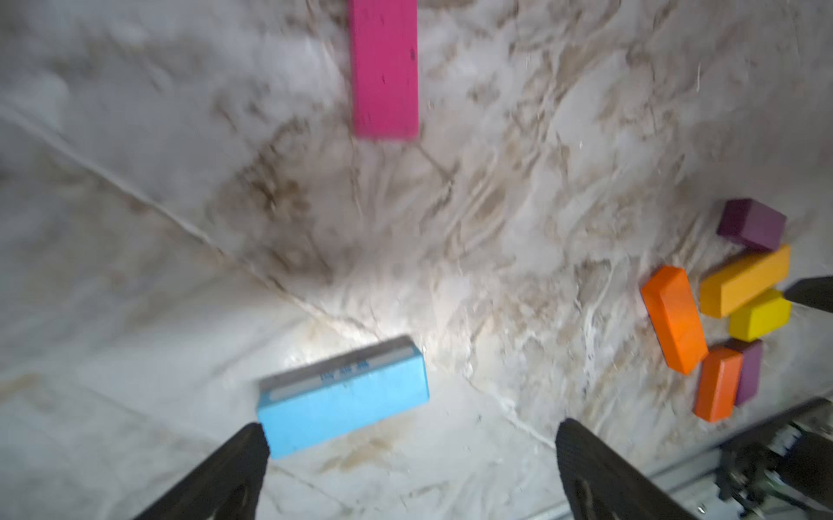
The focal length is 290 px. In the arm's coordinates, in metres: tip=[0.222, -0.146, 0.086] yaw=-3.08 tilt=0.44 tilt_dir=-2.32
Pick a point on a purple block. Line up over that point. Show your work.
Purple block: pixel (750, 349)
Where the gripper would land: (369, 343)
Error right in the image ≈ 0.349 m
Error up in the image ≈ -0.050 m
Image right, in the arm's axes = (cos(yaw), sin(yaw)) = (cos(-3.08), sin(-3.08)) = (-0.998, -0.062)
Image up, in the arm's axes = (-sin(yaw), cos(yaw)) = (0.062, -0.998)
Move = error right × image right + error up × image up = 0.349 × (-0.998, -0.062) + (-0.050) × (0.062, -0.998) = (-0.351, 0.028) m
New position = tip + move = (0.222, -0.146) + (-0.351, 0.028) = (-0.129, -0.118) m
Distance to move = √((-0.351)² + 0.028²) = 0.352 m
Lined up to begin with (within 0.02 m)? 0.352 ≥ 0.02, so no
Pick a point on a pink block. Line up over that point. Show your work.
Pink block: pixel (383, 20)
Where the gripper would land: (369, 343)
Error right in the image ≈ 0.008 m
Error up in the image ≈ 0.144 m
Image right, in the arm's axes = (cos(yaw), sin(yaw)) = (cos(-3.08), sin(-3.08)) = (-0.998, -0.062)
Image up, in the arm's axes = (-sin(yaw), cos(yaw)) = (0.062, -0.998)
Move = error right × image right + error up × image up = 0.008 × (-0.998, -0.062) + 0.144 × (0.062, -0.998) = (0.001, -0.144) m
New position = tip + move = (0.222, -0.146) + (0.001, -0.144) = (0.223, -0.290) m
Distance to move = √(0.001² + (-0.144)²) = 0.144 m
Lined up to begin with (within 0.02 m)? 0.144 ≥ 0.02, so no
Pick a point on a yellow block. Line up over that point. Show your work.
Yellow block: pixel (744, 278)
Where the gripper would land: (369, 343)
Error right in the image ≈ 0.311 m
Error up in the image ≈ 0.016 m
Image right, in the arm's axes = (cos(yaw), sin(yaw)) = (cos(-3.08), sin(-3.08)) = (-0.998, -0.062)
Image up, in the arm's axes = (-sin(yaw), cos(yaw)) = (0.062, -0.998)
Move = error right × image right + error up × image up = 0.311 × (-0.998, -0.062) + 0.016 × (0.062, -0.998) = (-0.309, -0.035) m
New position = tip + move = (0.222, -0.146) + (-0.309, -0.035) = (-0.087, -0.181) m
Distance to move = √((-0.309)² + (-0.035)²) = 0.311 m
Lined up to begin with (within 0.02 m)? 0.311 ≥ 0.02, so no
